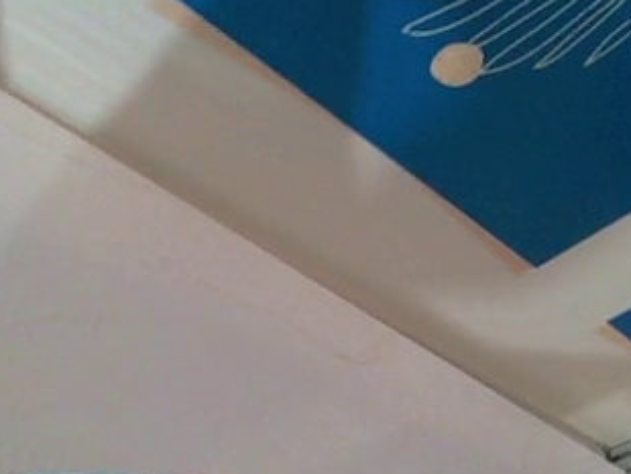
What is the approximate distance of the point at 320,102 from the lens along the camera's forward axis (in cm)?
58.0

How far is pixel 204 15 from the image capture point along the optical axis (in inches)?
20.69

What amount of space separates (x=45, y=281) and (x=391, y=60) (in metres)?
0.27

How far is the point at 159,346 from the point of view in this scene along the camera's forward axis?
1.706 ft

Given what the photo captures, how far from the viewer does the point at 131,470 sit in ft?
1.48

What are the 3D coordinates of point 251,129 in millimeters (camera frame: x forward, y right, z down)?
(593, -47, -77)

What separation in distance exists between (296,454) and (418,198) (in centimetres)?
23.0

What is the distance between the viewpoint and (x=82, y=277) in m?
0.51

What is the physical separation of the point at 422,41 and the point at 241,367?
0.837 feet

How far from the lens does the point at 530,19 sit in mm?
541

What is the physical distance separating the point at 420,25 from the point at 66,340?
0.991 feet

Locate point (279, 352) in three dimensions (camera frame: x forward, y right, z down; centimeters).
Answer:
(60.7, -2.7, 8.9)

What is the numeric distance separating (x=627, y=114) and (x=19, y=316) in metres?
0.45

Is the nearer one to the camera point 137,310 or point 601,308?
point 137,310

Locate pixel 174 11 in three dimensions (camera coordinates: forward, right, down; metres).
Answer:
(0.522, -0.090, -0.142)

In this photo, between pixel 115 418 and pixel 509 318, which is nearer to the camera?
pixel 115 418

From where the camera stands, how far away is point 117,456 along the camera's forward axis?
17.67 inches

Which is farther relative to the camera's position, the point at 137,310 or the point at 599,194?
the point at 599,194

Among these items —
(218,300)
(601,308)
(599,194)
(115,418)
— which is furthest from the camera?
(601,308)

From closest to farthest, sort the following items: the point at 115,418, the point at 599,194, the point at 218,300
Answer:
the point at 115,418 < the point at 218,300 < the point at 599,194

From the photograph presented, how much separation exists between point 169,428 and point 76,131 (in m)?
0.23

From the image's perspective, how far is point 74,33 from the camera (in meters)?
0.53

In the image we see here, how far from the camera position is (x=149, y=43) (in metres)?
0.54
